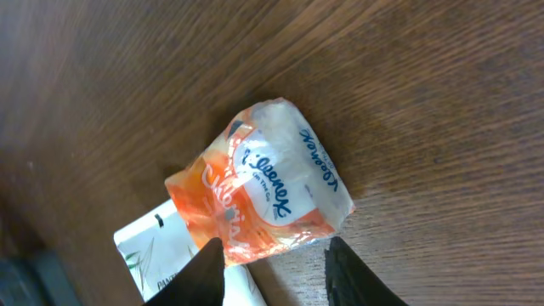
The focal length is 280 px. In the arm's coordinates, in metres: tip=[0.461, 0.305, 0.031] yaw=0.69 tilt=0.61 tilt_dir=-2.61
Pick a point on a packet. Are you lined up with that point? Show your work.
Packet: pixel (259, 195)
Where the gripper would land if lowered straight down: (281, 241)
Gap right in the picture ≈ -0.011 m
Gap up in the picture ≈ 0.015 m
Picture right, in the arm's axes = (cos(yaw), sin(yaw)) = (cos(0.69), sin(0.69)) = (0.771, 0.637)
Picture up, in the arm's axes = (-sin(yaw), cos(yaw)) = (-0.637, 0.771)
Move = gap right × picture right + gap up × picture up = -0.011 × (0.771, 0.637) + 0.015 × (-0.637, 0.771) = (-0.018, 0.005) m
New position = tip + move = (0.461, 0.305) + (-0.018, 0.005) = (0.443, 0.310) m
Distance to move = √((-0.018)² + 0.005²) = 0.019 m
Lined up (within 0.02 m)? 0.019 < 0.02, so yes
